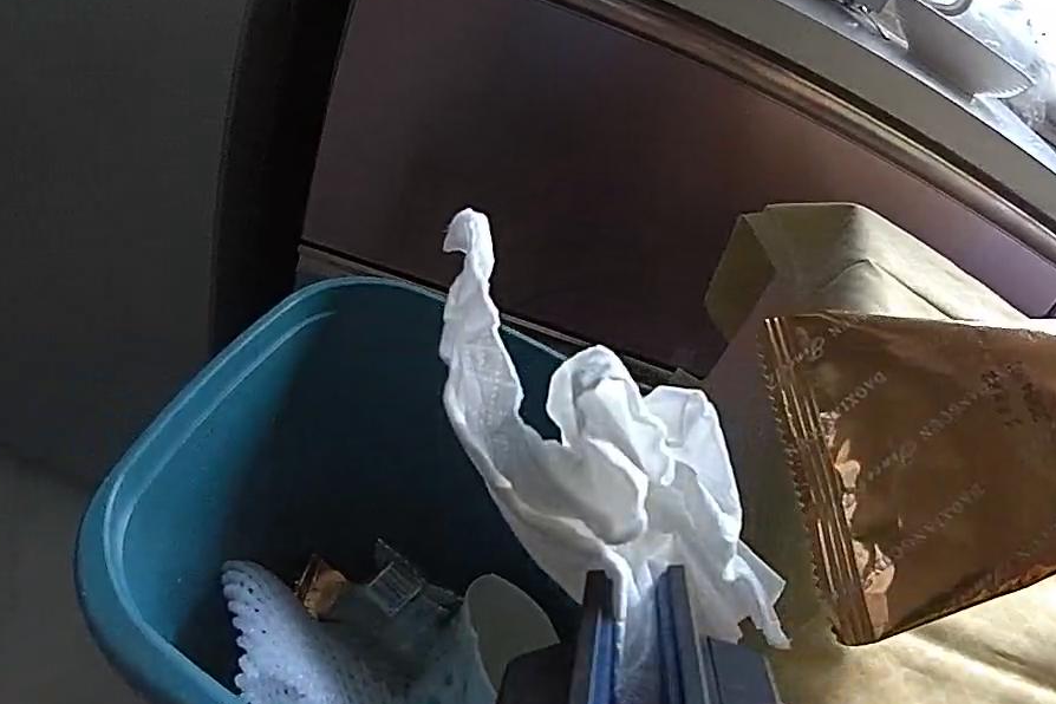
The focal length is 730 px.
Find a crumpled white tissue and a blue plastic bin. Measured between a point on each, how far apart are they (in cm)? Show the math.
Crumpled white tissue: pixel (610, 458), depth ≈ 12.6 cm
Blue plastic bin: pixel (175, 519), depth ≈ 22.0 cm
Difference across the image ≈ 16.1 cm
Depth difference = 22.0 - 12.6 = 9.4 cm
Distance = √(difference across the image² + depth difference²) = √(16.1² + 9.4²) = 18.6 cm
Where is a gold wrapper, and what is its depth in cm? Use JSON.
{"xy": [966, 471], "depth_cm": 16.8}
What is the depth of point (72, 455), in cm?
68.3
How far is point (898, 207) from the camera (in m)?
0.587
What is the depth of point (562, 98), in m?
0.531
